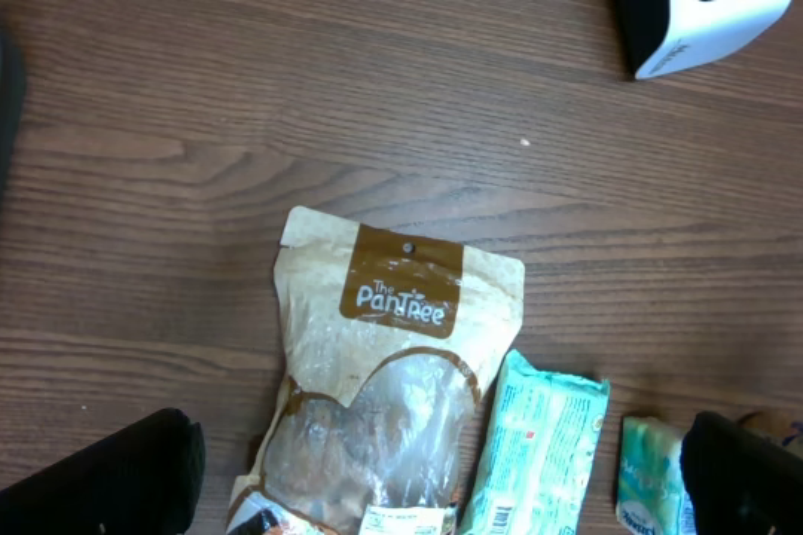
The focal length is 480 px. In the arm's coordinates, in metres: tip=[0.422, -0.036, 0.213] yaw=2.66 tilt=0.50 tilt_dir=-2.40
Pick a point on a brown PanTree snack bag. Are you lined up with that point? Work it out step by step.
Brown PanTree snack bag: pixel (403, 303)
Going straight down, the gripper lands at: (365, 330)
Gap right in the image ≈ 0.023 m
Gap up in the image ≈ 0.015 m
Image right, in the arm's axes = (cos(yaw), sin(yaw)) = (cos(2.66), sin(2.66)) = (-0.886, 0.463)
Image up, in the arm's axes = (-sin(yaw), cos(yaw)) = (-0.463, -0.886)
Move = gap right × image right + gap up × image up = 0.023 × (-0.886, 0.463) + 0.015 × (-0.463, -0.886) = (-0.027, -0.003) m
Target = tip + move = (0.422, -0.036) + (-0.027, -0.003) = (0.395, -0.039) m
Distance to move = √((-0.027)² + (-0.003)²) = 0.027 m
Lined up (within 0.02 m)? 0.027 ≥ 0.02, so no
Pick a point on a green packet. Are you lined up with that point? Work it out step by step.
Green packet: pixel (549, 410)
Going straight down, the gripper lands at: (365, 330)
Gap right in the image ≈ 0.116 m
Gap up in the image ≈ -0.053 m
Image right, in the arm's axes = (cos(yaw), sin(yaw)) = (cos(2.66), sin(2.66)) = (-0.886, 0.463)
Image up, in the arm's axes = (-sin(yaw), cos(yaw)) = (-0.463, -0.886)
Move = gap right × image right + gap up × image up = 0.116 × (-0.886, 0.463) + (-0.053) × (-0.463, -0.886) = (-0.078, 0.101) m
Target = tip + move = (0.422, -0.036) + (-0.078, 0.101) = (0.344, 0.065) m
Distance to move = √((-0.078)² + 0.101²) = 0.128 m
Lined up (within 0.02 m)? 0.128 ≥ 0.02, so no
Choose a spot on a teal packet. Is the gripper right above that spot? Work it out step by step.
Teal packet: pixel (655, 506)
Going straight down, the gripper lands at: (365, 330)
Gap right in the image ≈ 0.181 m
Gap up in the image ≈ -0.112 m
Image right, in the arm's axes = (cos(yaw), sin(yaw)) = (cos(2.66), sin(2.66)) = (-0.886, 0.463)
Image up, in the arm's axes = (-sin(yaw), cos(yaw)) = (-0.463, -0.886)
Move = gap right × image right + gap up × image up = 0.181 × (-0.886, 0.463) + (-0.112) × (-0.463, -0.886) = (-0.109, 0.183) m
Target = tip + move = (0.422, -0.036) + (-0.109, 0.183) = (0.313, 0.147) m
Distance to move = √((-0.109)² + 0.183²) = 0.213 m
Lined up (within 0.02 m)? 0.213 ≥ 0.02, so no
